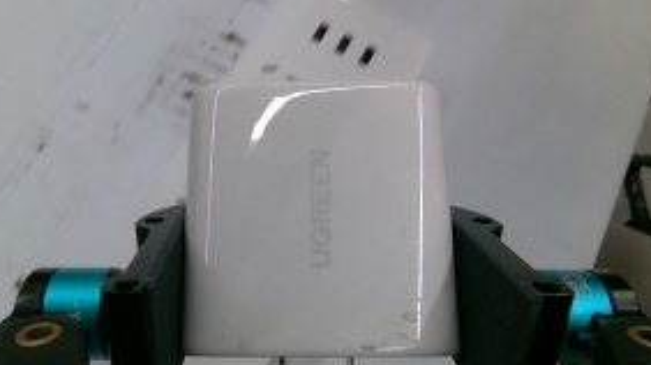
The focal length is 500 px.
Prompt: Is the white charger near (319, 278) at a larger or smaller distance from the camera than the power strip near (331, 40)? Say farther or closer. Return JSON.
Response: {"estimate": "closer"}

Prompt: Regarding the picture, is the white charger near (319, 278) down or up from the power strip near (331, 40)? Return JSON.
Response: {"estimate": "down"}

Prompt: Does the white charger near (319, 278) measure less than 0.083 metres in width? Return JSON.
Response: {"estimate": true}

